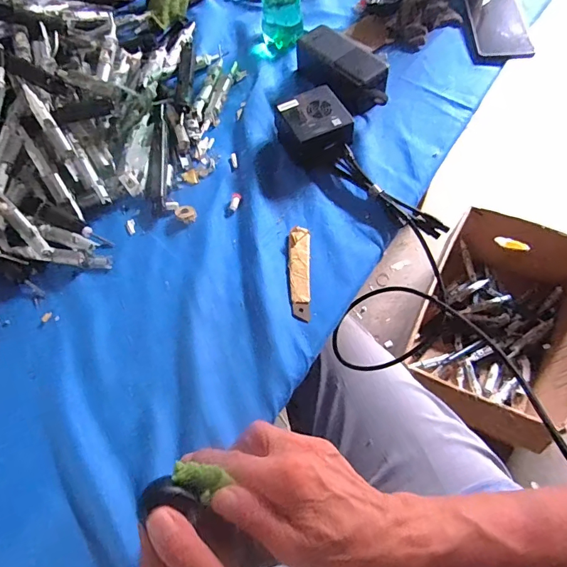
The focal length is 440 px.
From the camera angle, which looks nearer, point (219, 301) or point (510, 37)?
point (219, 301)

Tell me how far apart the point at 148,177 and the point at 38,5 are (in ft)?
1.128

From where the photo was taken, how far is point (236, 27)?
0.660 meters

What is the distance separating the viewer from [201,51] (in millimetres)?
636

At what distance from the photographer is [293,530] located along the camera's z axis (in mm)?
270

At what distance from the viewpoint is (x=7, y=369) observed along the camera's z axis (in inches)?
17.22

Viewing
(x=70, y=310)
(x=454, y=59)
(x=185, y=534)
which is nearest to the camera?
(x=185, y=534)

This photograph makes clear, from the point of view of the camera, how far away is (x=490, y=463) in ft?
1.556

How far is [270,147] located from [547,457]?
2.871 feet

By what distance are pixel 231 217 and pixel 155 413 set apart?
22.8cm

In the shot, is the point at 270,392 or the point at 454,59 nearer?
the point at 270,392

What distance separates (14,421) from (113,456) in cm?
11.1

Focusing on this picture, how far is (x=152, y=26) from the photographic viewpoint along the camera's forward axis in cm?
68.0

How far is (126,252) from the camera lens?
49.0cm

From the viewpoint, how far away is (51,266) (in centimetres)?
47.9

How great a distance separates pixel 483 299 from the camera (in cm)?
105.3

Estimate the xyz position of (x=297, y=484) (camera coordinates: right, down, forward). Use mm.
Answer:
(9, 127, 279)

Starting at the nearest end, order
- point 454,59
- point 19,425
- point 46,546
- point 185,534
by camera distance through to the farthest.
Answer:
point 185,534
point 46,546
point 19,425
point 454,59

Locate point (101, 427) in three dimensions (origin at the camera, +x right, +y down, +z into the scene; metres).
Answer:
(-0.168, 0.133, 0.401)

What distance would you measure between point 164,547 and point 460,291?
953 millimetres

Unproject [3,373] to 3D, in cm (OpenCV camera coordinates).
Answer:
(-28.4, 9.1, 43.6)

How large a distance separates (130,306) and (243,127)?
27.1 cm

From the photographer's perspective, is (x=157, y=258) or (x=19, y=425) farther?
(x=157, y=258)
